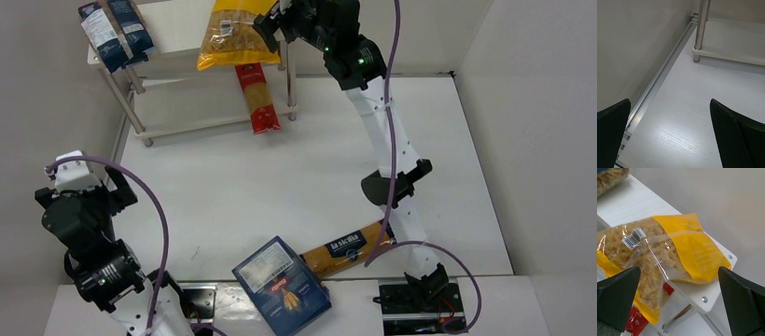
| the metal rail near <662, 73> from gripper fingertips (centimeters) | 38.5 |
